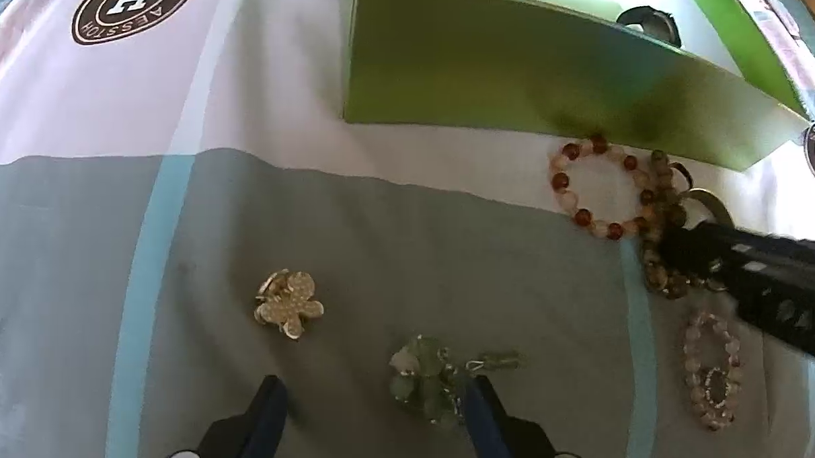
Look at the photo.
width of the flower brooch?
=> ~0.023 m.
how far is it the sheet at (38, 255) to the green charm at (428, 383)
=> ~0.166 m.
